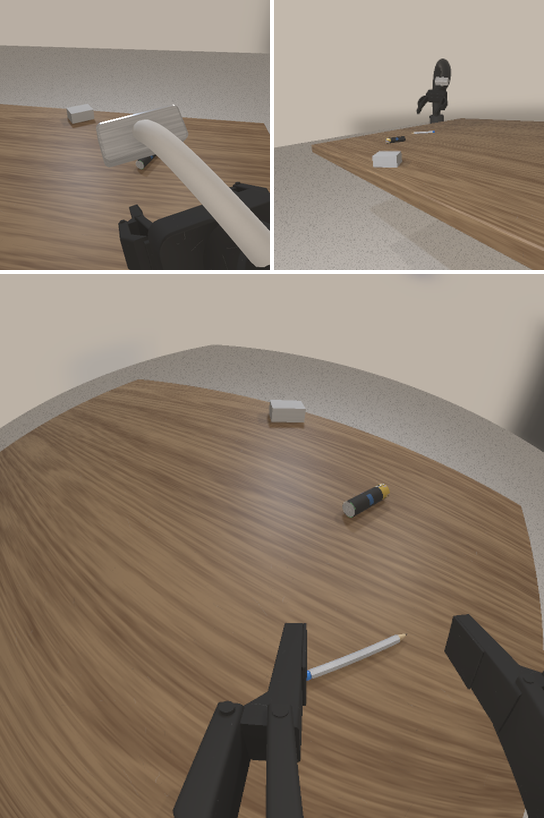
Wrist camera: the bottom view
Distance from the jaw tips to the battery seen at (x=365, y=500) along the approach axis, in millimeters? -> roughly 190mm
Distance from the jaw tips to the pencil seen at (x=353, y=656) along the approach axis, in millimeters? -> roughly 53mm
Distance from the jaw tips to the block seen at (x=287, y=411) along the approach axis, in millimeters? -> roughly 367mm
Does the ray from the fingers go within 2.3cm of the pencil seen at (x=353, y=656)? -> no
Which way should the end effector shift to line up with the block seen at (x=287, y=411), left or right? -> left
